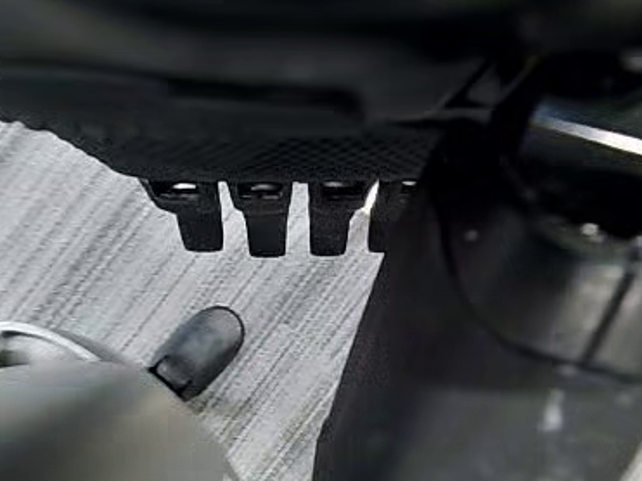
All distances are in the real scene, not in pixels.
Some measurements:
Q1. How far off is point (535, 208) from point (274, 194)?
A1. around 111 millimeters

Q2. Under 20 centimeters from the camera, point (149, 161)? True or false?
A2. true

